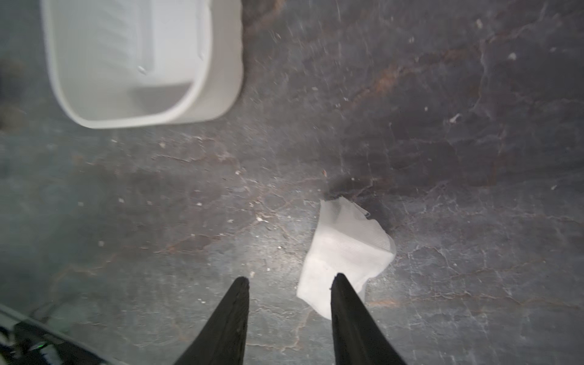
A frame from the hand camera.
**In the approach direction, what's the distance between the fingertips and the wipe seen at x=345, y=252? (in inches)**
1.7 in.

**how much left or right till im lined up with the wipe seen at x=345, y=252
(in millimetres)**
39 mm to the right.

